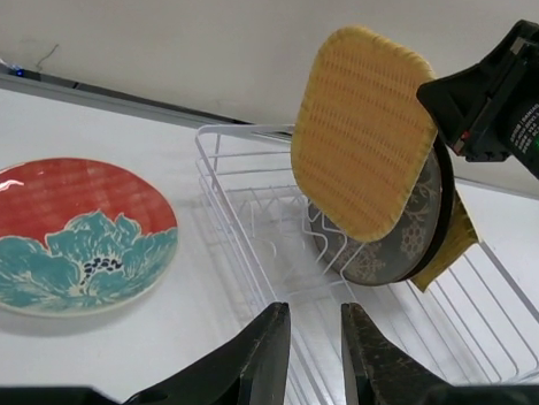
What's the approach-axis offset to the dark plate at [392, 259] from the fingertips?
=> about 239 mm
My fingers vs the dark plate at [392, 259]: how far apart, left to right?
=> right: 76 mm
